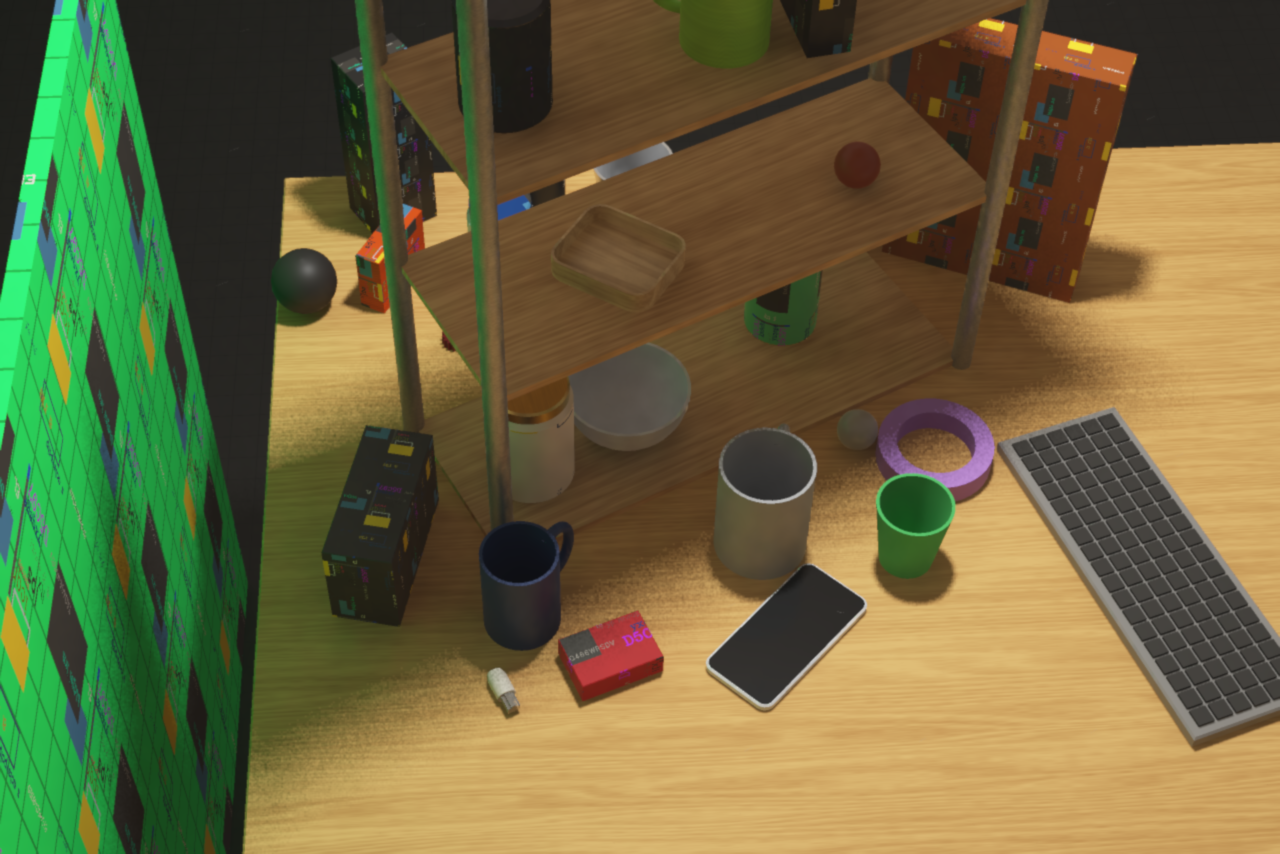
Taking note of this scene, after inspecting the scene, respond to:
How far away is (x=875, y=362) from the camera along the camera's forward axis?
2.019 meters

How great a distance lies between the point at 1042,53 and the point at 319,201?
0.783m

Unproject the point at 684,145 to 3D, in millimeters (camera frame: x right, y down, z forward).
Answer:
(74, -471, 3359)

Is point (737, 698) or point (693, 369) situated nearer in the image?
point (737, 698)

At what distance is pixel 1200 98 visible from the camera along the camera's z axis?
345.8cm

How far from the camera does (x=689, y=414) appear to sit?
77.59 inches

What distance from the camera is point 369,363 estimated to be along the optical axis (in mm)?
2018

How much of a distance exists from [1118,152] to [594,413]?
2.311 feet

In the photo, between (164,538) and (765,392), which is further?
(164,538)

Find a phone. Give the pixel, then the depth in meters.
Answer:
(786, 636), 1.804 meters

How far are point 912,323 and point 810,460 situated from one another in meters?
0.310

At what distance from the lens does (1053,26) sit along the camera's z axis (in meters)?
3.578

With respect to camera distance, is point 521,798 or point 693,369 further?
point 693,369

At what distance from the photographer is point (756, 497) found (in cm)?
189.6

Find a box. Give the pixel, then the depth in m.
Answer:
(381, 526), 1.763 m

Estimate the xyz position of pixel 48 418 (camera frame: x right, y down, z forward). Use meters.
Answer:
(-0.485, -0.007, 1.646)

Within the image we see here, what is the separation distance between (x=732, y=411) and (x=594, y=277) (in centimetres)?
28.9

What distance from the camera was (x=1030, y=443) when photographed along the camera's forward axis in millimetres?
1947

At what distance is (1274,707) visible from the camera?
1.758 m
